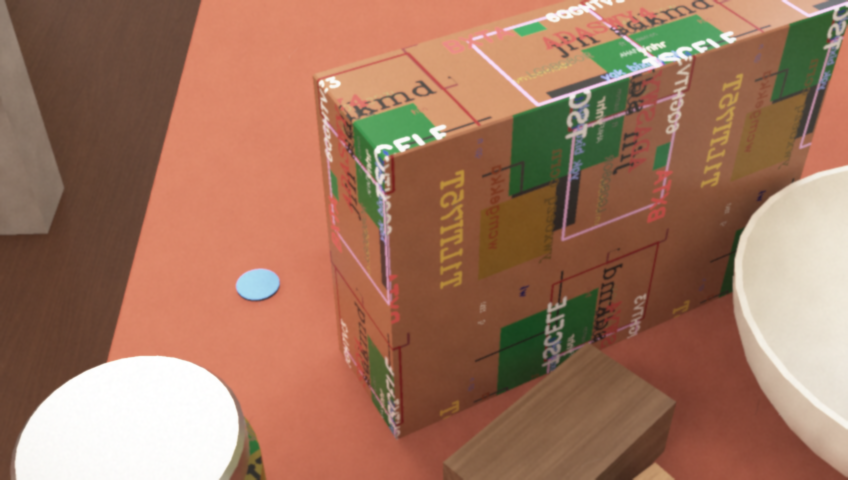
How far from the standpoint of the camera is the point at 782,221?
1.592 ft

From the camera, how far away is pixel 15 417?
1.63 m

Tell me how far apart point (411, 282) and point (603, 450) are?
105mm

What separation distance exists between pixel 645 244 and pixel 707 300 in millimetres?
78

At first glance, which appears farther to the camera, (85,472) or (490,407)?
(490,407)

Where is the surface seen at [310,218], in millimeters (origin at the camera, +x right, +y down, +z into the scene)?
(-64, -12, 574)

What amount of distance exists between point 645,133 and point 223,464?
216 mm

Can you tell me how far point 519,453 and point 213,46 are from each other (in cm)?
41.8

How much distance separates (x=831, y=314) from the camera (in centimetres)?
50.0

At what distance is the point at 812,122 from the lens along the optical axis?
1.534 feet

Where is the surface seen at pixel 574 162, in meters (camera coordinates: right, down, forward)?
(0.060, -0.031, 0.403)

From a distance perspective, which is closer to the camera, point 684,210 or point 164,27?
point 684,210

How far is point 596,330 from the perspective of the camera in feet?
1.59

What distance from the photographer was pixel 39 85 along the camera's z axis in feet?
7.68

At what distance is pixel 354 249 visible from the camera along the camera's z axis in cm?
42.0

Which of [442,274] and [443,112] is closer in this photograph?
[443,112]

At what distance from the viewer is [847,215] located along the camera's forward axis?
502mm
